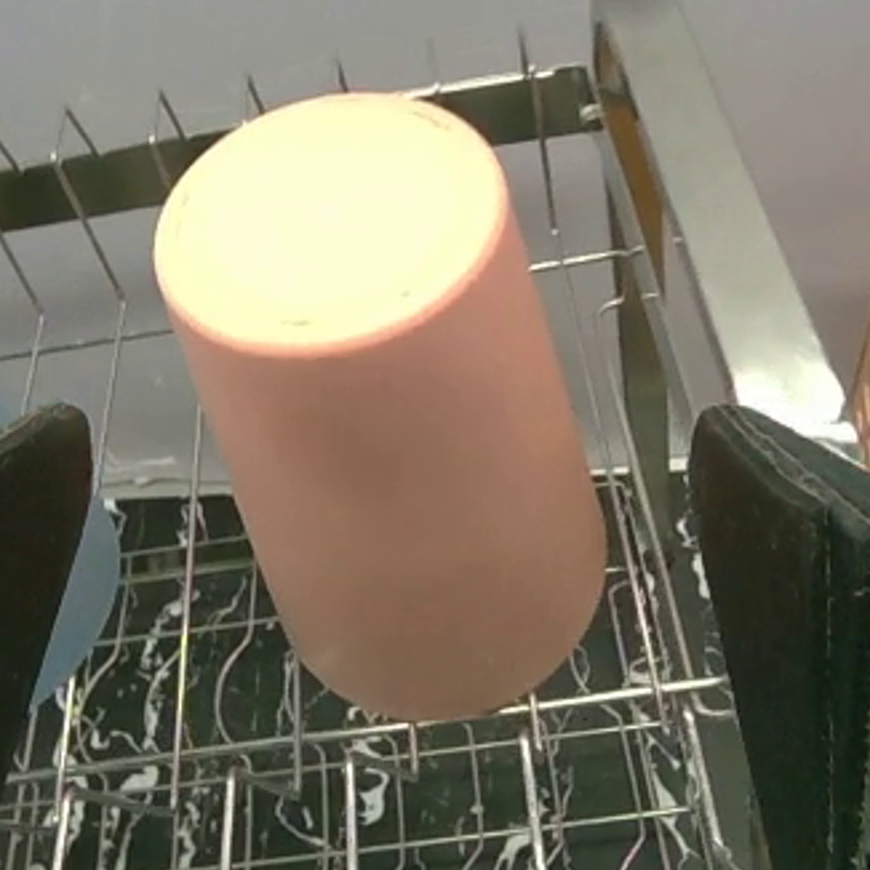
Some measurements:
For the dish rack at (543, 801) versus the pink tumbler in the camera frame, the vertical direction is down.
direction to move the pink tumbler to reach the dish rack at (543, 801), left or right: right
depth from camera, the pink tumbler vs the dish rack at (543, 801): closer
